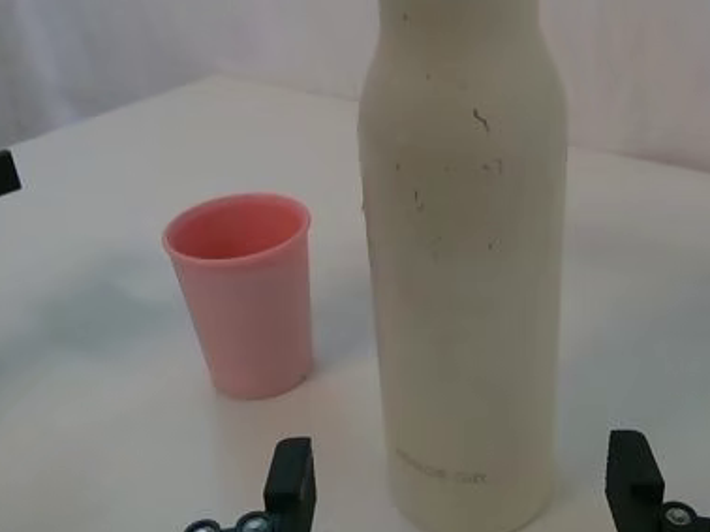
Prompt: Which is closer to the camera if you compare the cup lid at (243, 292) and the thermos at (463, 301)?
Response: Depth-wise, of the cup lid at (243, 292) and the thermos at (463, 301), the nearer is the thermos.

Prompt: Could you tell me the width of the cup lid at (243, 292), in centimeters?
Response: The cup lid at (243, 292) has a width of 5.6 cm.

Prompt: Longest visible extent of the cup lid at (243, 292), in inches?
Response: The estimate for the length of the cup lid at (243, 292) is 4.0 in.

